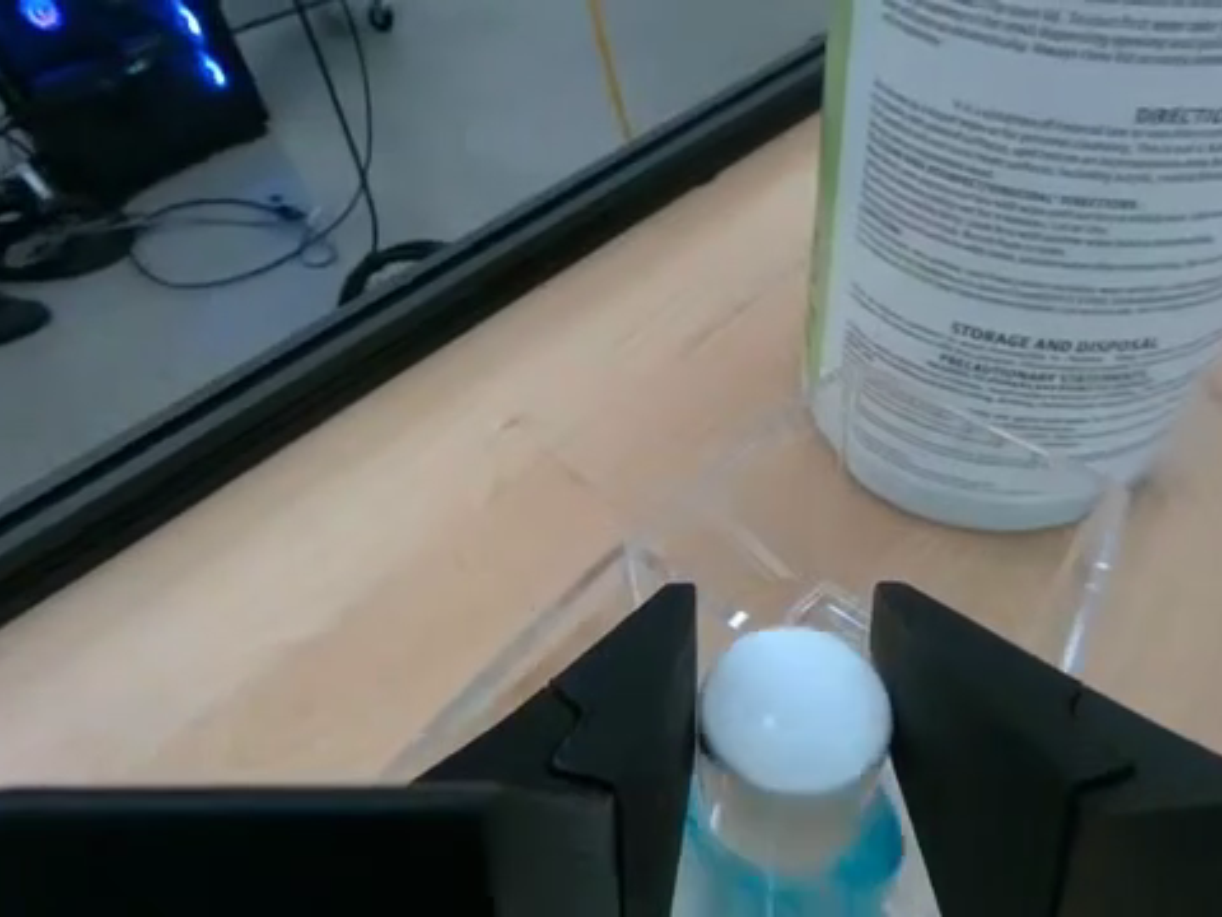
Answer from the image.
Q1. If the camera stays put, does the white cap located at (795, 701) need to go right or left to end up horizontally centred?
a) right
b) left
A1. b

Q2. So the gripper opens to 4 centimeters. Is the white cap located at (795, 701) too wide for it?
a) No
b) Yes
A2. a

